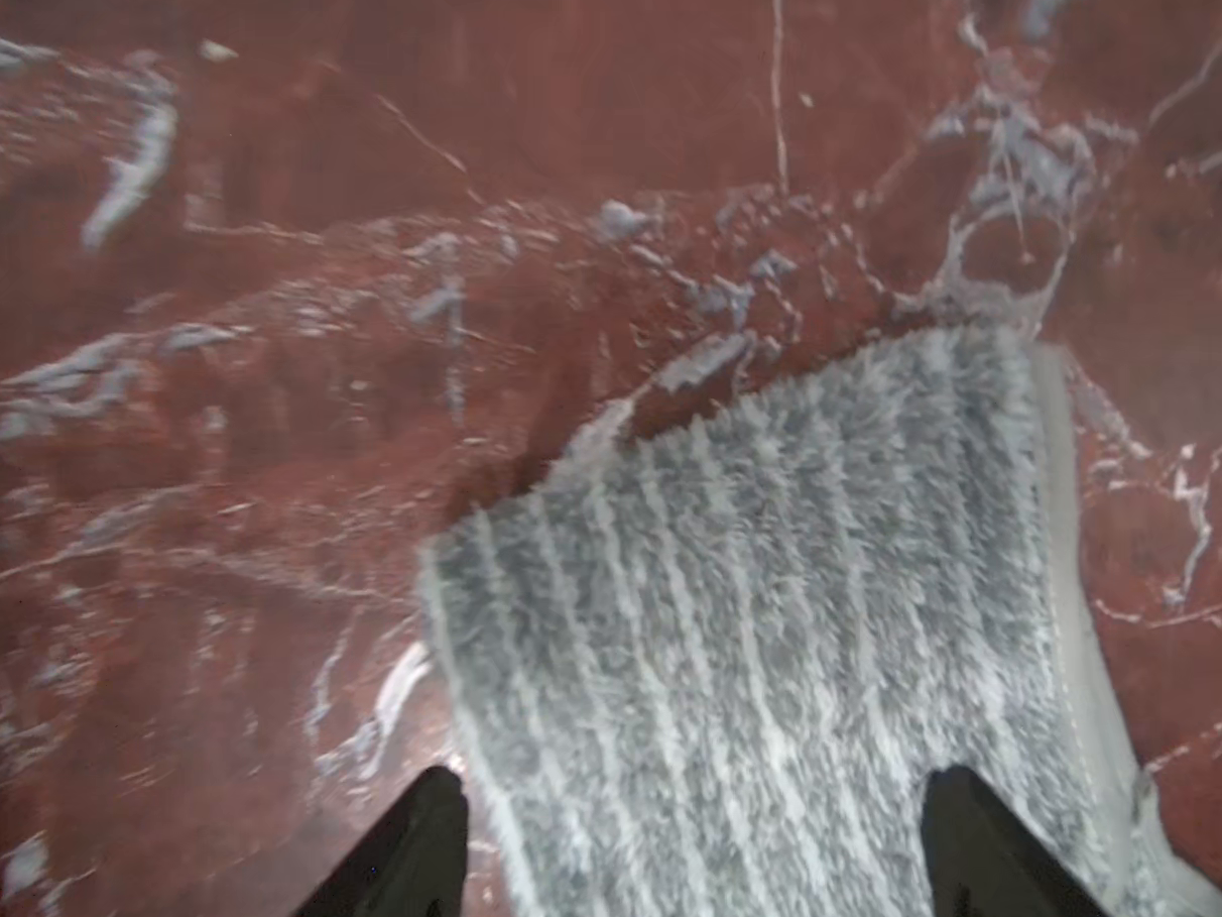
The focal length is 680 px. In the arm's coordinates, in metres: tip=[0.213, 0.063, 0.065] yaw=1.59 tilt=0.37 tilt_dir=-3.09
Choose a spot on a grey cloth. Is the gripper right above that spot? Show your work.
Grey cloth: at (749, 634)
Where the gripper would land: (700, 664)
Offset right in the image ≈ 0.010 m
Offset up in the image ≈ 0.006 m
Image right, in the arm's axes = (cos(yaw), sin(yaw)) = (cos(1.59), sin(1.59)) = (-0.019, 1.000)
Image up, in the arm's axes = (-sin(yaw), cos(yaw)) = (-1.000, -0.019)
Move = offset right · image right + offset up · image up = 0.010 · (-0.019, 1.000) + 0.006 · (-1.000, -0.019) = (-0.006, 0.010) m
New position = tip + move = (0.213, 0.063) + (-0.006, 0.010) = (0.207, 0.073) m
Length of the move = √((-0.006)² + 0.010²) = 0.012 m
Lined up (within 0.02 m)? 0.012 < 0.02, so yes
